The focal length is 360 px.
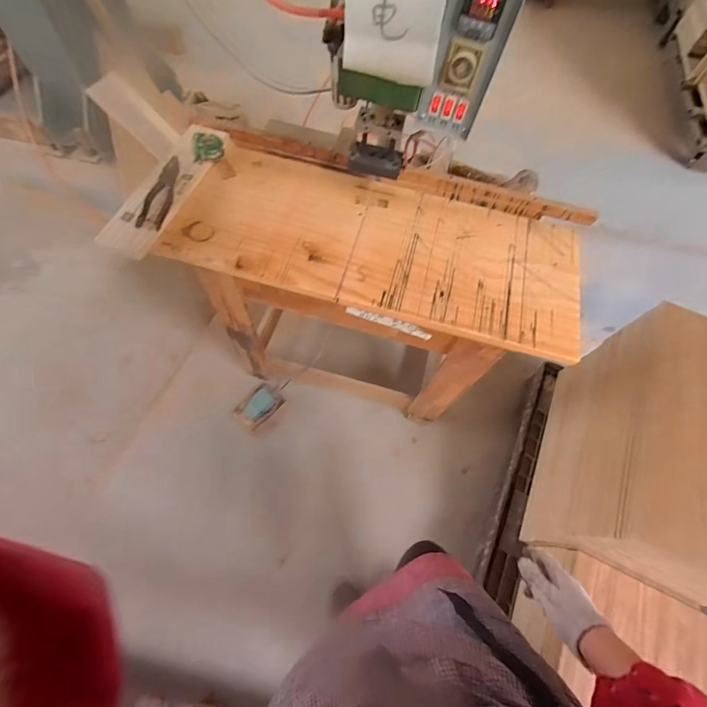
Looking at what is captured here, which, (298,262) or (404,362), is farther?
(404,362)

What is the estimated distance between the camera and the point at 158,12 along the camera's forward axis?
53.17 inches

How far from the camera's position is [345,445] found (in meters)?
1.375

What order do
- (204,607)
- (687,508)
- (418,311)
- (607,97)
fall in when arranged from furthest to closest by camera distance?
(607,97)
(204,607)
(687,508)
(418,311)

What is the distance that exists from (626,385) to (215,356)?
1.337 meters

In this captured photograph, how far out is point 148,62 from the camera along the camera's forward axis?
4.569ft

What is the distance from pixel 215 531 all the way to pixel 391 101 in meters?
1.339

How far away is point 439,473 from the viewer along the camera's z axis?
1.309 metres

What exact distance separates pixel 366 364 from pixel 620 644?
45.29 inches

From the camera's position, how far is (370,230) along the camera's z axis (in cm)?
72.1

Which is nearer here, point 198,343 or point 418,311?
point 418,311

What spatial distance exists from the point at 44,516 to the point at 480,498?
1390 millimetres

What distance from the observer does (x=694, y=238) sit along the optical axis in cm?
170.9

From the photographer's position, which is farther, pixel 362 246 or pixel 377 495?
pixel 377 495

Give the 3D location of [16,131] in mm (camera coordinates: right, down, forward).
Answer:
(-1292, -850, 1383)

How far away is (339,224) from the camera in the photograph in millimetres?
721

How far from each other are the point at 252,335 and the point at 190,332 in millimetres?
459

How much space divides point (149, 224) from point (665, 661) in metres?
1.386

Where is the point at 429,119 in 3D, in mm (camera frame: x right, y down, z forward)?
(115, -352, 543)

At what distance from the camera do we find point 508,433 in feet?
4.561

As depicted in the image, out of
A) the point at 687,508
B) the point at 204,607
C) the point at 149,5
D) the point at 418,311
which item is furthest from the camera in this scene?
the point at 149,5

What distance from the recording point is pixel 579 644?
1.388ft

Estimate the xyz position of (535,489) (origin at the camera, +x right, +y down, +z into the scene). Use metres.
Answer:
(0.575, 0.430, 1.138)
